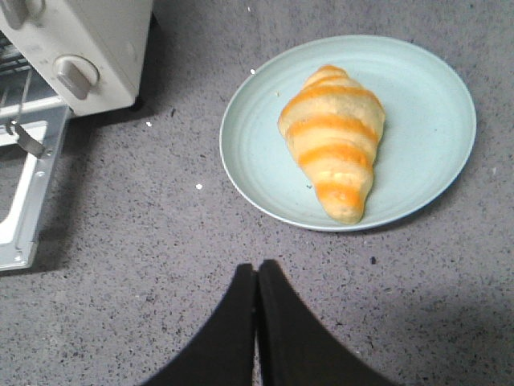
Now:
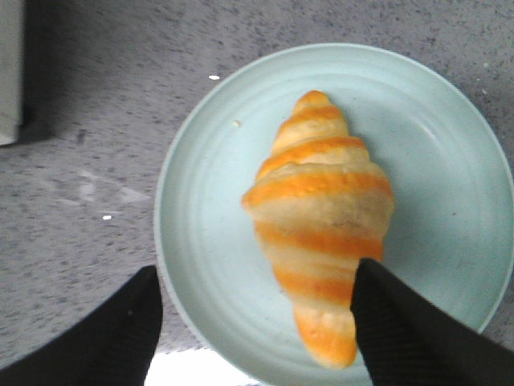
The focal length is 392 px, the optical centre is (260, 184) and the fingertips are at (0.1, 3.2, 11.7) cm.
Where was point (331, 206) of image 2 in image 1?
[335, 101]
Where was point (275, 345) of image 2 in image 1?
[304, 217]
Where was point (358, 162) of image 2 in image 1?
[355, 85]
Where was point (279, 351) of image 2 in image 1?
[308, 220]
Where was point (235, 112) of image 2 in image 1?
[275, 86]
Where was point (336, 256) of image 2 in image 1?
[340, 130]
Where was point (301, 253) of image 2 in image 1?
[316, 131]
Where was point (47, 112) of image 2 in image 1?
[153, 102]
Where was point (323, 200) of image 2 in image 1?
[329, 97]
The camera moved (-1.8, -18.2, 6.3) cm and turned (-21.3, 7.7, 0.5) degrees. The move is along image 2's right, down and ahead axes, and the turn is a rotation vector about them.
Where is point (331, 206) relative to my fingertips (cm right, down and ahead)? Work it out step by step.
Match in image 1: (335, 101)
Lens distortion: small
With the camera's turn undone = (335, 101) rotated by (21.3, -7.7, -0.5) degrees = (287, -70)
Parallax in y = -70 - 206 = -276 px
Pixels from centre = -70 - 184 = -254 px
Depth = (focal length × move down - pixels from centre × move ahead) / parallax = (392 × (-18.2) - (-254) × 6.3) / (-276) = (-7134.4 - (-1600.2)) / (-276) = -5534.2 / (-276) = 20.1 cm
Right of the camera = (x - centre x) × depth / focal length = (331 - 260) × 20.1 / 392 = 3.6 cm
Down from the camera = (y - centre y) × depth / focal length = (206 - 184) × 20.1 / 392 = 1.1 cm
Offset = (right, down, depth) - fingertips = (3.6, 1.1, 20.1) - (0.1, 3.2, 11.7) = (3.5, -2.1, 8.4) cm
Would the fingertips close on that exact spot? no
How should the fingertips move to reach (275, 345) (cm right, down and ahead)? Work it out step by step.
Match in image 1: (304, 217)
Lens distortion: small
With the camera's turn undone = (304, 217) rotated by (21.3, -7.7, -0.5) degrees = (251, 68)
Parallax in y = 68 - 345 = -277 px
Pixels from centre = 68 - 184 = -116 px
Depth = (focal length × move down - pixels from centre × move ahead) / parallax = (392 × (-18.2) - (-116) × 6.3) / (-277) = (-7134.4 - (-730.8)) / (-277) = -6403.6 / (-277) = 23.1 cm
Right of the camera = (x - centre x) × depth / focal length = (275 - 260) × 23.1 / 392 = 0.9 cm
Down from the camera = (y - centre y) × depth / focal length = (345 - 184) × 23.1 / 392 = 9.5 cm
Offset = (right, down, depth) - fingertips = (0.9, 9.5, 23.1) - (0.1, 3.2, 11.7) = (0.8, 6.3, 11.4) cm
Would the fingertips close on that exact spot? no
